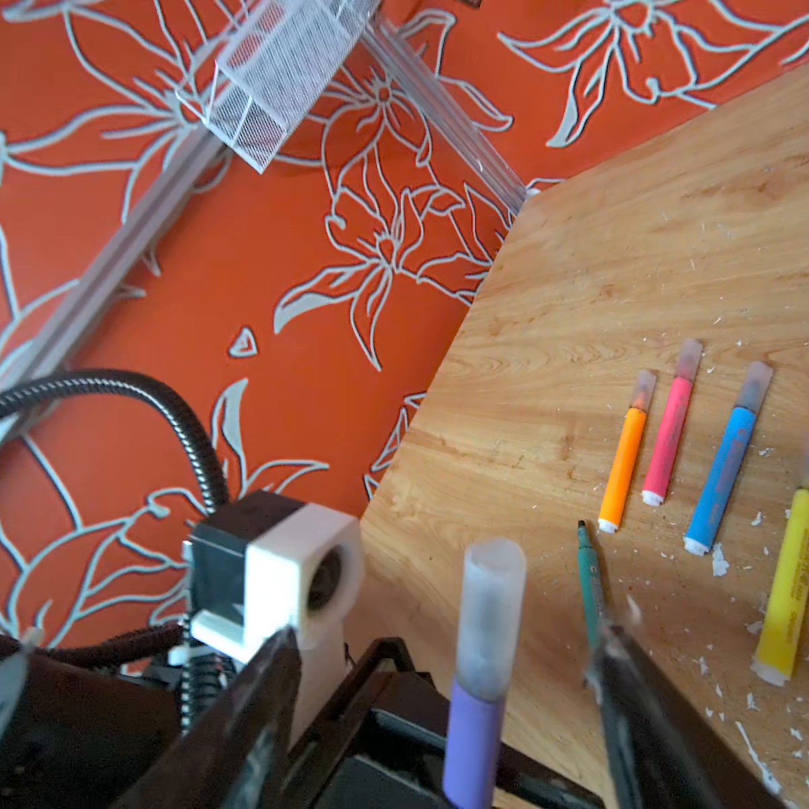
Someone wants to drag the translucent pen cap at <758, 372> to the green pen at <592, 585>. Do they drag it right or left in the picture?
=> Left.
With the translucent pen cap at <758, 372> as the goal, is the required motion of the orange pen at <632, 433> to the left or to the right in the image?
=> Right.
which way from the blue pen at <700, 537> is the gripper in the image, left or right?
=> Left.
